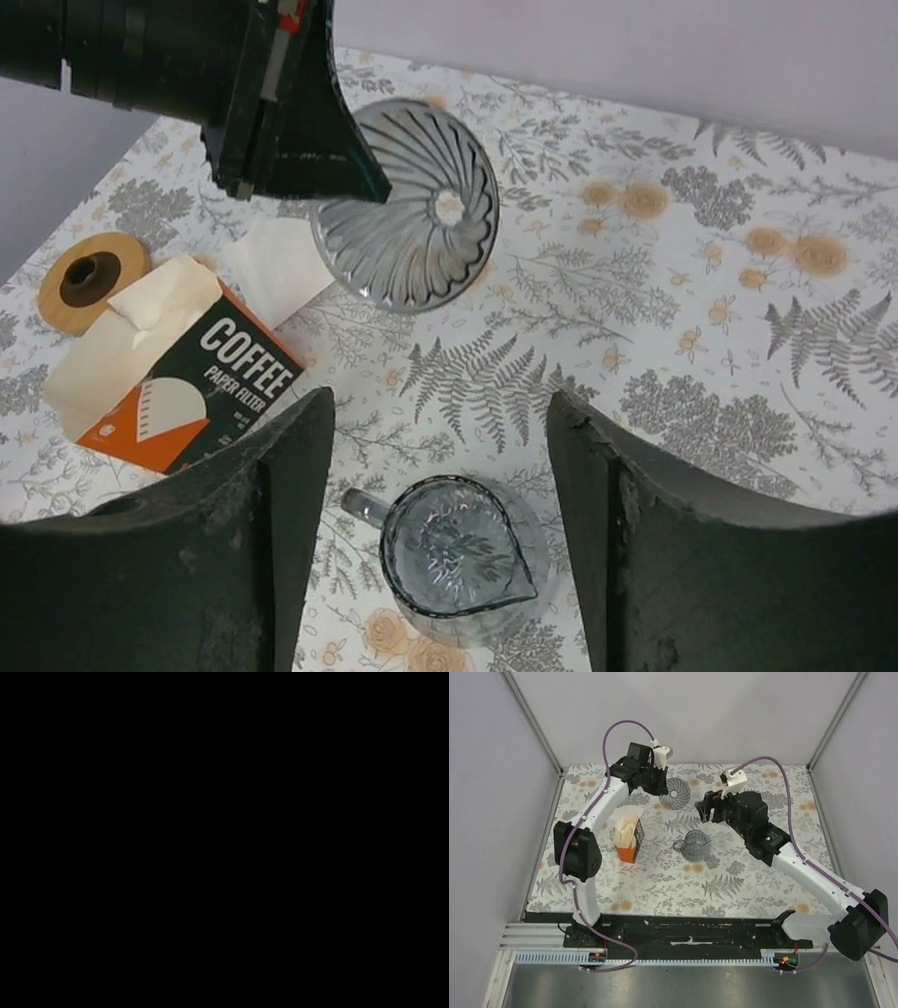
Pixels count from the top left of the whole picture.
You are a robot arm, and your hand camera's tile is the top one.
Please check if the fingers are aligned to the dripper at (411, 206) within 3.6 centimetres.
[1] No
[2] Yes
1
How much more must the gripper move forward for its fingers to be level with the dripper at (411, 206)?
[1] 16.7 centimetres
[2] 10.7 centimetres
1
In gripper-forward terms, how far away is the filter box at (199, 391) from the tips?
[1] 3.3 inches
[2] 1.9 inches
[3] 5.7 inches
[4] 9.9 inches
3
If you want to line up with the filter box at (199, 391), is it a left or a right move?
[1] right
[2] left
2
